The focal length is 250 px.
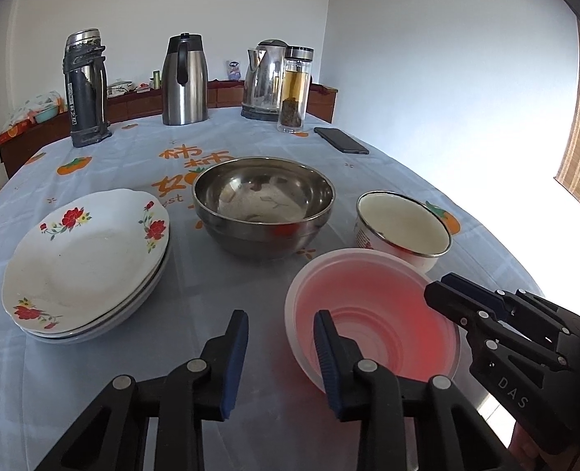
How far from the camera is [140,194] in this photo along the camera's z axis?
219 mm

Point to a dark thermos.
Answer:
(85,88)

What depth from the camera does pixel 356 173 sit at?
422mm

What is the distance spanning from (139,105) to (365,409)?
7.899 ft

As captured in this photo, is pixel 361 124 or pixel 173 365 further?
pixel 361 124

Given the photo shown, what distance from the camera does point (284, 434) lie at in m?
0.12

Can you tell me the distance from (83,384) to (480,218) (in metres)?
1.74

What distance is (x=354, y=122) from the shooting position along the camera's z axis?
2.21m

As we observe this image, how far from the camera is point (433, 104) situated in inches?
53.08

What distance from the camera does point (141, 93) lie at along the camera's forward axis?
5.381 feet

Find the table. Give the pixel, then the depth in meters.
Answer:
(90, 374), 0.116 meters

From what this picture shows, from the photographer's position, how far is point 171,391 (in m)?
0.06

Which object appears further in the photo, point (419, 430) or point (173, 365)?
point (173, 365)

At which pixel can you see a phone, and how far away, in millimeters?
(340,139), 556 millimeters

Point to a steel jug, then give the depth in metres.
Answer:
(184, 84), 0.515 metres

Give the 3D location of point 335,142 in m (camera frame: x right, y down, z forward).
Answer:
(0.101, -0.206, 0.530)

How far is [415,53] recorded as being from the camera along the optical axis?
51.91 inches

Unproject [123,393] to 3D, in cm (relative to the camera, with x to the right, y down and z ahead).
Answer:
(-4.9, 4.7, 5.2)

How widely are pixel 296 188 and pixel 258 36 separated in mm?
2692

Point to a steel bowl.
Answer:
(264,199)

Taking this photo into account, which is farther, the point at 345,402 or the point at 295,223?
the point at 295,223

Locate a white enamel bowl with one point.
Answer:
(404, 224)

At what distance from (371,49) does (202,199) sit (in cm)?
230.6
